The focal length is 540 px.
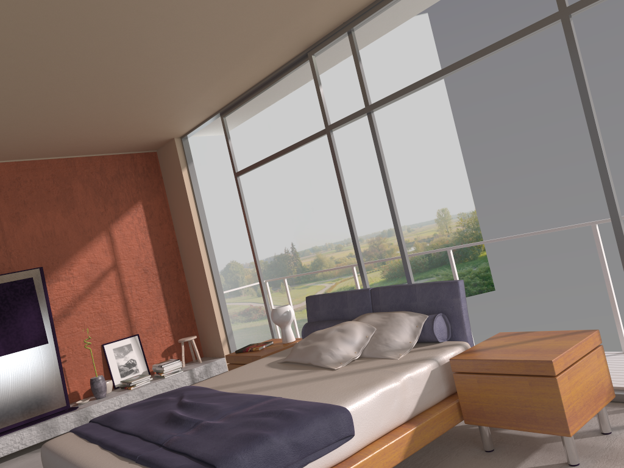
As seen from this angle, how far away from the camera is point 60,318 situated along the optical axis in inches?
248

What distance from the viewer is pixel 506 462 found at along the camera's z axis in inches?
116

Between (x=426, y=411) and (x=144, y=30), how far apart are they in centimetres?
318

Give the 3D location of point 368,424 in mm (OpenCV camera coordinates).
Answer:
(296, 990, 2808)

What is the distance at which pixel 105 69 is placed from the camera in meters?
4.36

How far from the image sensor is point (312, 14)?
4.24 m

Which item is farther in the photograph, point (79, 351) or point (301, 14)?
point (79, 351)

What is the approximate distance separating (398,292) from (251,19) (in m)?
2.33

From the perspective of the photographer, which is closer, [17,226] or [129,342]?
[17,226]

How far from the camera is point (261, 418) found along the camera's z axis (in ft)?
8.84

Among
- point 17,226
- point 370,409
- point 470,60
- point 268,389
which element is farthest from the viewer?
point 17,226

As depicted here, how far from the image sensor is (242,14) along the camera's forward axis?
396 cm

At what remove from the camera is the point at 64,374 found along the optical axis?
20.4 feet

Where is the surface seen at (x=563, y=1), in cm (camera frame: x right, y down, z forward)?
(150, -138, 322)

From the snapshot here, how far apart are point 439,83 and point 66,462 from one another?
77.4 ft

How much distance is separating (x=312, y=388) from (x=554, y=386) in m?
1.31

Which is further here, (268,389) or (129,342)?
(129,342)

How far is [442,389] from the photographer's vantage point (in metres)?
3.21

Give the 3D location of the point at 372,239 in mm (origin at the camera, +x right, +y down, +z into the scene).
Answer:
(2676, 255, 23849)

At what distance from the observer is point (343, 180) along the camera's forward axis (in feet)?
16.1

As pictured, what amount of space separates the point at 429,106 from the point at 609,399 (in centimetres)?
2231

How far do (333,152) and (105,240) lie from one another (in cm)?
344

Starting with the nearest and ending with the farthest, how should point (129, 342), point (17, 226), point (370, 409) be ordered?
point (370, 409) → point (17, 226) → point (129, 342)
